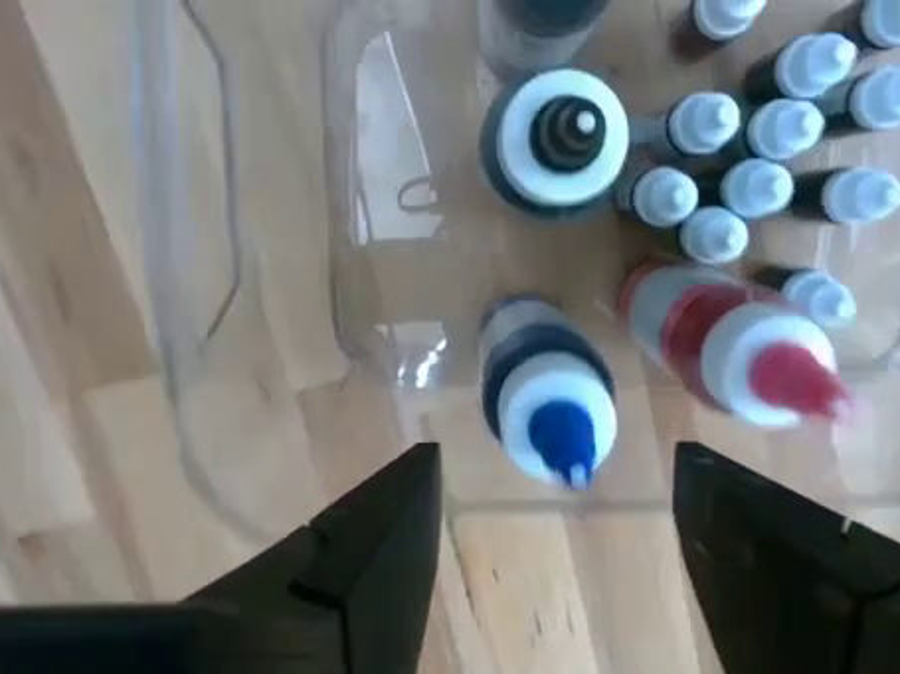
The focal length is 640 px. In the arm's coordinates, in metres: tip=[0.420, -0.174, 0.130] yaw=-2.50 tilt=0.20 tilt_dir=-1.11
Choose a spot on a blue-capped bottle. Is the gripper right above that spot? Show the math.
Blue-capped bottle: at (546, 392)
Going straight down, the gripper lands at: (545, 410)
Gap right in the picture ≈ 0.000 m
Gap up in the picture ≈ 0.004 m
Picture right, in the arm's axes = (cos(yaw), sin(yaw)) = (cos(-2.50), sin(-2.50)) = (-0.801, -0.598)
Picture up, in the arm's axes = (-sin(yaw), cos(yaw)) = (0.598, -0.801)
Move = gap right × picture right + gap up × picture up = 0.000 × (-0.801, -0.598) + 0.004 × (0.598, -0.801) = (0.002, -0.003) m
Goal = tip + move = (0.420, -0.174) + (0.002, -0.003) = (0.422, -0.177) m
Length of the move = √(0.002² + (-0.003)²) = 0.004 m
Lined up (within 0.02 m)? 0.004 < 0.02, so yes
